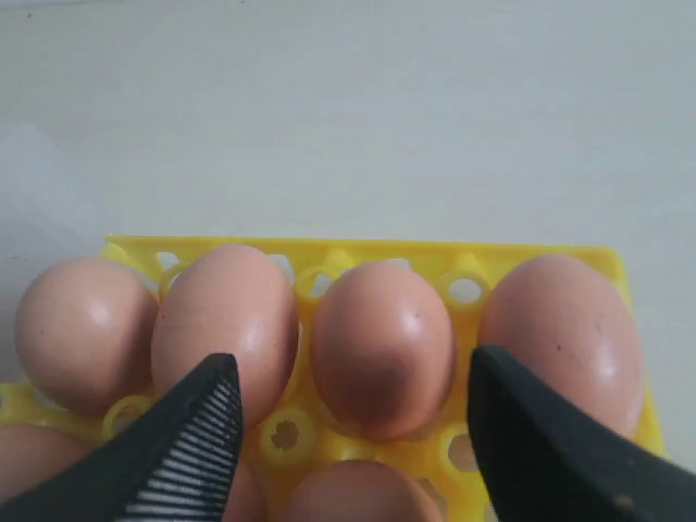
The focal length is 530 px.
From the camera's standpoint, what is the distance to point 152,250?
0.215 m

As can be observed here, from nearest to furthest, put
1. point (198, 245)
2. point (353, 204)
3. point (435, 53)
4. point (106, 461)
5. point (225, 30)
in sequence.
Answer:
point (106, 461) < point (198, 245) < point (353, 204) < point (435, 53) < point (225, 30)

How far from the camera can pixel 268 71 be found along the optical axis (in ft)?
1.063

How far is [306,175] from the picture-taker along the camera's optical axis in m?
0.271

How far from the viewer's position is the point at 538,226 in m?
0.236

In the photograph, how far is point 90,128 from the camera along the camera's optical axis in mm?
315

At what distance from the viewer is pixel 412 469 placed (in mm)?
142

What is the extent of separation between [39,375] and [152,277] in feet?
0.216

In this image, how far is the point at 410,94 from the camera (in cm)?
29.6

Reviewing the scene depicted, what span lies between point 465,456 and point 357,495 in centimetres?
3.8

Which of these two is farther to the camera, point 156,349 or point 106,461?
point 156,349

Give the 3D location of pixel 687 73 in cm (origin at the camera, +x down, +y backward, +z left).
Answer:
(-8.6, -27.7, -17.5)

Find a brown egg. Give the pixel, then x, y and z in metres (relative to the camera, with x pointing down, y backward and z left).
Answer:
(383, 347), at (0.027, -0.133, -0.009)

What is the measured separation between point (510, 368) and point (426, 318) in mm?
38

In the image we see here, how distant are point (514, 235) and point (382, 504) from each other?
14.9 cm

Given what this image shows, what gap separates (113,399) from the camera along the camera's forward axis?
16.2 cm

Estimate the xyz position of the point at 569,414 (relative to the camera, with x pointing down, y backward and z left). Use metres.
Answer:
(0.028, -0.086, -0.035)

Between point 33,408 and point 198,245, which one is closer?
point 33,408
